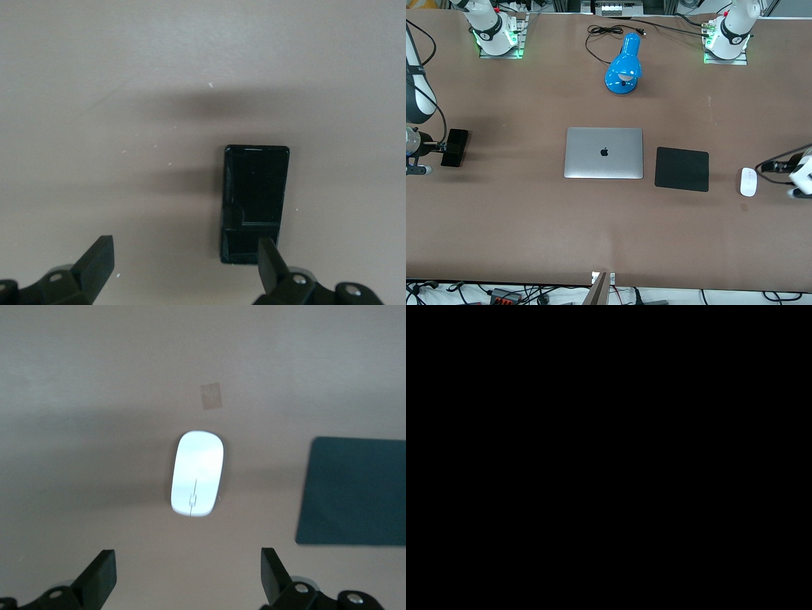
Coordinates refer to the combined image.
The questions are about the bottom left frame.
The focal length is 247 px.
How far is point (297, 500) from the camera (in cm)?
34.0
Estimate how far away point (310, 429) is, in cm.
31.6
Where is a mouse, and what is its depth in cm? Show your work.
Location: (197, 473)
Edges: (190, 516), (203, 430)
Span in the image = sqrt((203 - 190)^2 + (516 - 430)^2) = 87 px
True span ≈ 11.6 cm
Depth = focal length * true span / span in the image = 247 * 11.6 / 87 = 32.9 cm
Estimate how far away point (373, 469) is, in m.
0.333
